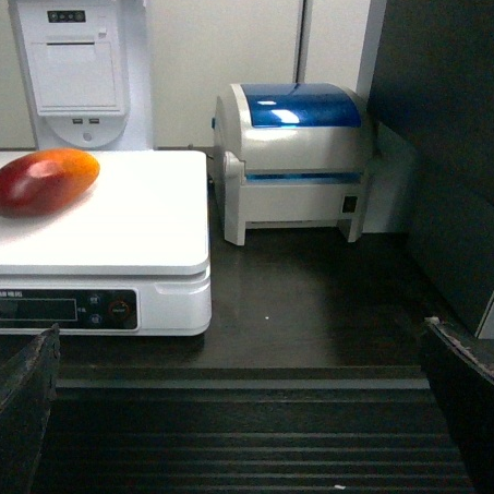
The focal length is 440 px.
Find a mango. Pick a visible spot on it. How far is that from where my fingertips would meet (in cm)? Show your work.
Where the fingertips would meet: at (231, 342), depth ≈ 10.1 cm
Mango: at (38, 183), depth ≈ 40.1 cm
Forward = object depth − fingertip depth = 40.1 − 10.1 = 30.0 cm
Right of the fingertips ≈ -14.9 cm
Down from the fingertips ≈ -7.6 cm
Total distance = √(forward² + right² + down²) = √(30.0² + (-14.9)² + (-7.6)²) = 34.3 cm
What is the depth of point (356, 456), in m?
0.428
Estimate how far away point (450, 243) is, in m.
0.440
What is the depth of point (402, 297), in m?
0.460
